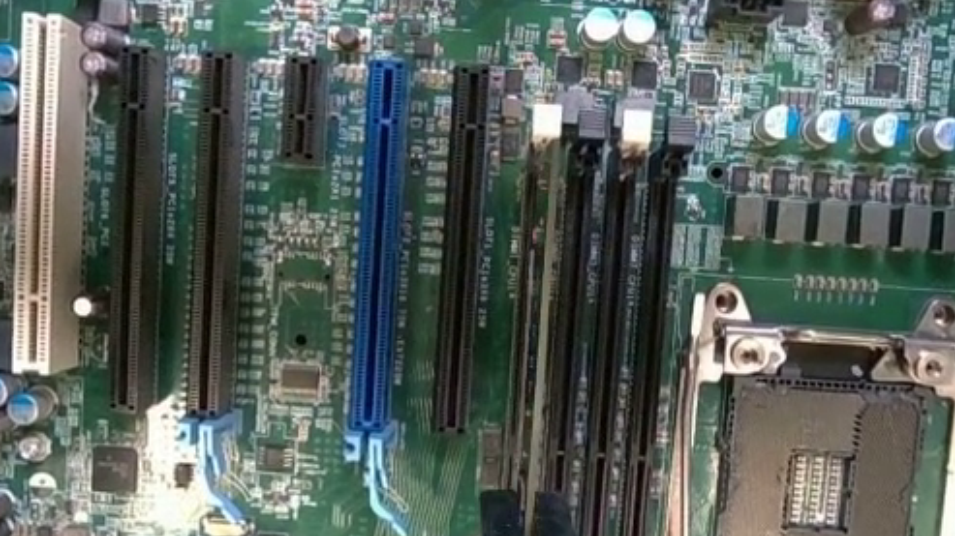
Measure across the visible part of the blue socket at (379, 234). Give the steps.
Real size ~ 9.0 cm
Endpoints: (368, 434), (390, 58)
Size in pixels = sqrt((390 - 368)**2 + (434 - 58)**2) = 377 px
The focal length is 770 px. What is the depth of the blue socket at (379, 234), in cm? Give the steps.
Depth = focal length * real size / size in pixels = 770 * 9.0 / 377 = 18.4 cm
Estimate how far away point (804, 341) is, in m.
0.191
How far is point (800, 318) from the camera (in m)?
0.193
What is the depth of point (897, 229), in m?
0.185
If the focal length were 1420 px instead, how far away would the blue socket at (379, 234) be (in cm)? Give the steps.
Depth = focal length * real size / size in pixels = 1420 * 9.0 / 377 = 33.9 cm
